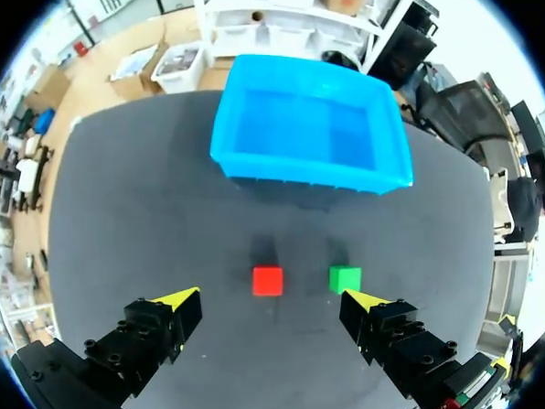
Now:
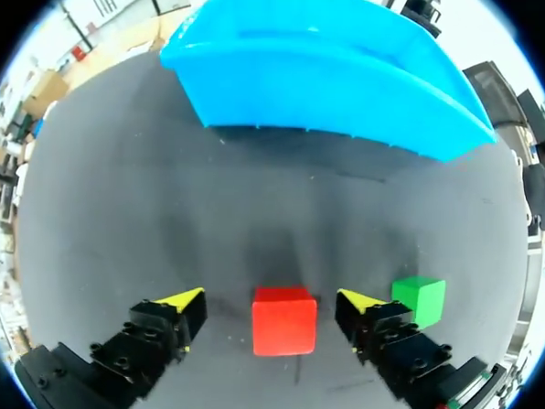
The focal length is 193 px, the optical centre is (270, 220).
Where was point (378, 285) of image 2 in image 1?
[320, 268]
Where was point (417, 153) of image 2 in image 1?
[356, 190]
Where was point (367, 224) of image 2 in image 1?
[314, 235]
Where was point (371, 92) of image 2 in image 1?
[316, 170]
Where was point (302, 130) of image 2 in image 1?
[281, 181]
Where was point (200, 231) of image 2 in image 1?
[226, 235]
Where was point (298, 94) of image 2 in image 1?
[278, 170]
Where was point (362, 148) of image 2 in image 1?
[316, 191]
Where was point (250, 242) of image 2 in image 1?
[252, 242]
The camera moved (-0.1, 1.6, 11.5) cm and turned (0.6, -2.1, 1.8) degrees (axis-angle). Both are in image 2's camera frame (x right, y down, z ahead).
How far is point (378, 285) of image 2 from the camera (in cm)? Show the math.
In image 1: (320, 268)
Lens distortion: too large to triangulate
Depth by eye ≈ 11.2 cm
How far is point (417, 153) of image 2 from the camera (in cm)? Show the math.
In image 1: (356, 190)
Lens distortion: too large to triangulate
Depth by eye ≈ 12.5 cm
